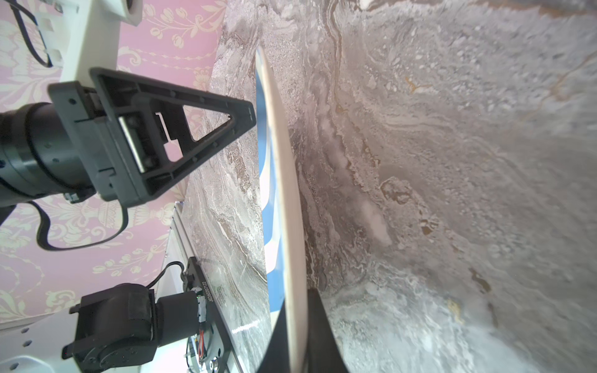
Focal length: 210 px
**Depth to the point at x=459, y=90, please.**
Close to 12.5 cm.

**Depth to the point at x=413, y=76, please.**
Close to 14.6 cm.

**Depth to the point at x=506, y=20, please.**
Close to 11.3 cm.

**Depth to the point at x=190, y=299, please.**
Close to 33.0 cm.

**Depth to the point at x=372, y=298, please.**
Close to 15.1 cm.

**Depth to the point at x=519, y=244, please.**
Close to 10.1 cm.

